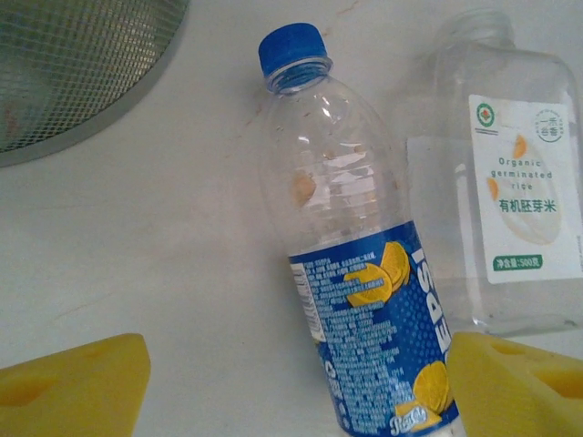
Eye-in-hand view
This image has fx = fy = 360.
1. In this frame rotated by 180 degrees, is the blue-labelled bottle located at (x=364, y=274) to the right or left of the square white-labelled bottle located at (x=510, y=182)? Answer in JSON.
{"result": "right"}
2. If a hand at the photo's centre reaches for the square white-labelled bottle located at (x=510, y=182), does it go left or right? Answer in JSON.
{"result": "right"}
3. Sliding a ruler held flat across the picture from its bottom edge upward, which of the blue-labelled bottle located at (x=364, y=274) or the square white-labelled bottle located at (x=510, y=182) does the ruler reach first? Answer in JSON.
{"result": "the blue-labelled bottle"}
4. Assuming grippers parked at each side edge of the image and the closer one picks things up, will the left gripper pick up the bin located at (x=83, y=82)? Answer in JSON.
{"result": "yes"}
